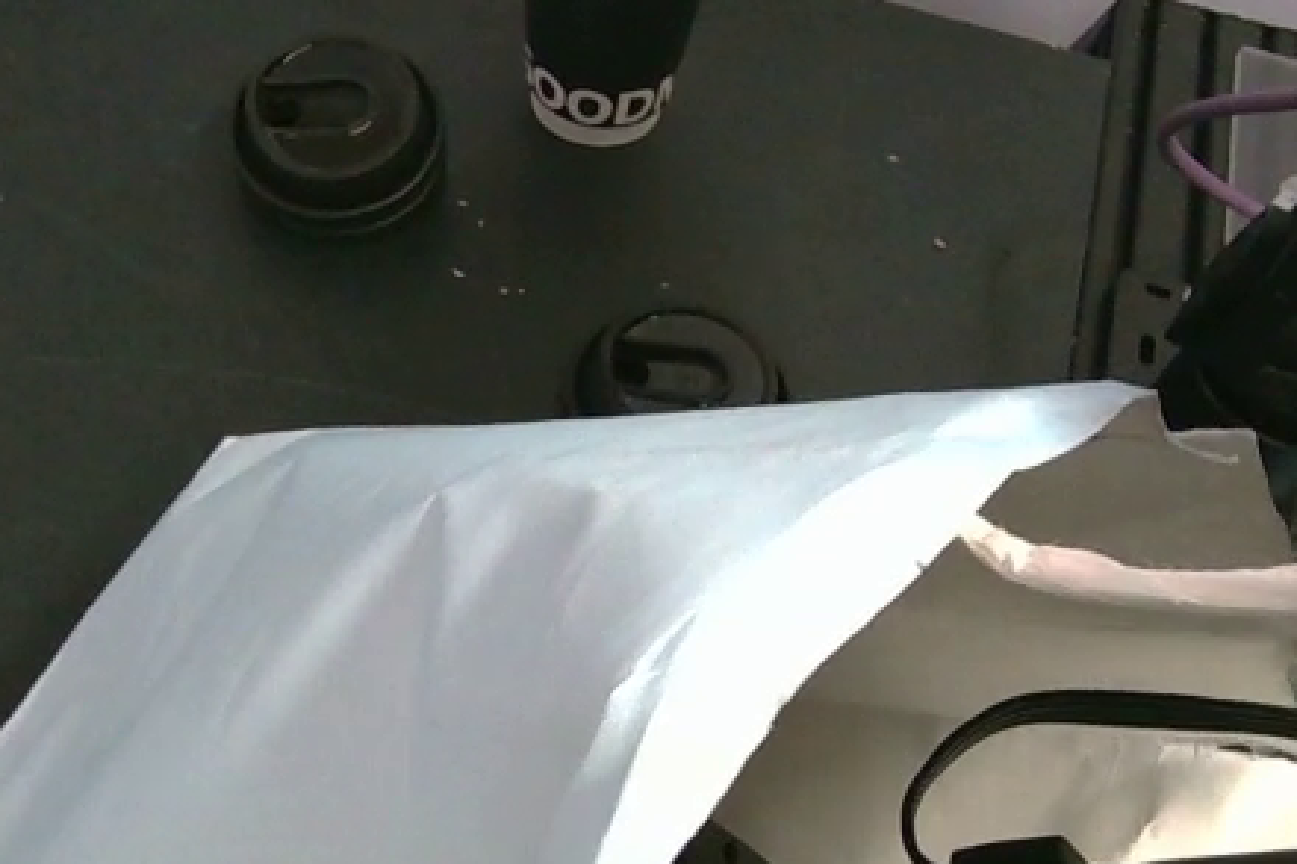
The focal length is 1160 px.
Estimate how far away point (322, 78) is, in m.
0.47
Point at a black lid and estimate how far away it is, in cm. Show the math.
Position in the image: (340, 119)
Edges: (237, 137), (440, 137)
Size in pixels = 440 − 237 = 203 px
Actual size ≈ 8.1 cm
Depth = focal length × actual size / size in pixels = 1160 × 8.1 / 203 = 46.3 cm
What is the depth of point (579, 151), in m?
0.52
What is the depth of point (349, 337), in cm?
46.1
